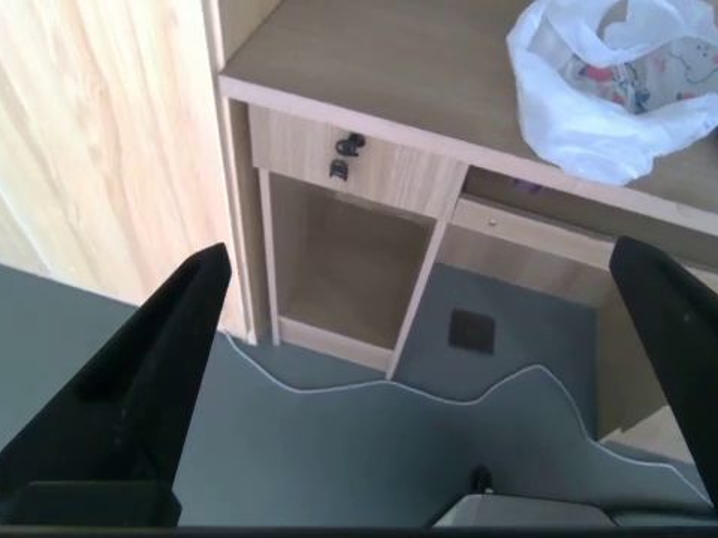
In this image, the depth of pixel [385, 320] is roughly 109.7 centimeters.
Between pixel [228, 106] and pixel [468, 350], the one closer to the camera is pixel [228, 106].
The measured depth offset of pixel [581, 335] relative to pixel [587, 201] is 58.2 centimeters.
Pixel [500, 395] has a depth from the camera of 115.2 centimeters.
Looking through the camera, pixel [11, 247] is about 106.5 centimeters away.
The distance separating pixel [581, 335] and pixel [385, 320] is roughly 56.6 centimeters.
